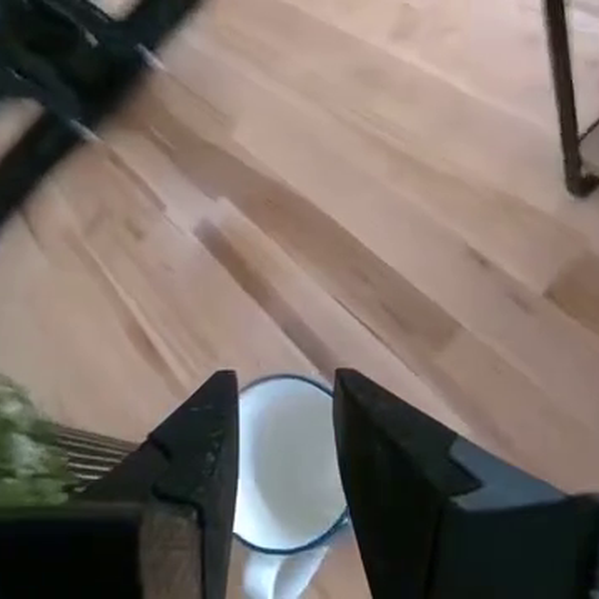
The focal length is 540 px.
Q: In the wrist-mounted camera's picture, how far above or below the tool's aim does the white handle appear? No need to be exact. Don't use digits.
A: Down: twenty-two centimetres
Q: What's the camera depth reading for the white handle? No need to be exact. Don't use digits.
A: Thirty-four centimetres
